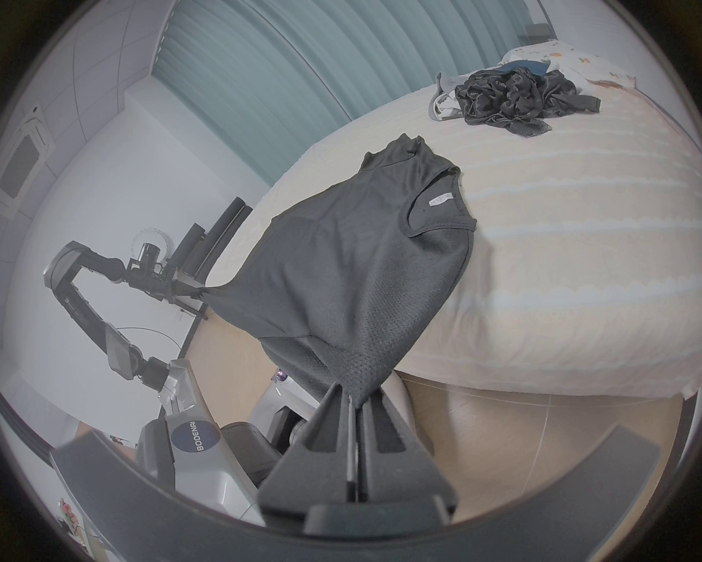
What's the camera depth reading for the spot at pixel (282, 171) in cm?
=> 222 cm
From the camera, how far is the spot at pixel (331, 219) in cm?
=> 36 cm
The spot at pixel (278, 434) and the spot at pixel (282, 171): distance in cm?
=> 269 cm
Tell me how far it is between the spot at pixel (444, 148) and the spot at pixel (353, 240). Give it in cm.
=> 28 cm
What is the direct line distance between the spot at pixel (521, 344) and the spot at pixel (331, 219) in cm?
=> 35 cm
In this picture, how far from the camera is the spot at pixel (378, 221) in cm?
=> 27 cm
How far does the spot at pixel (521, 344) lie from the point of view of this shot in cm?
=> 13 cm
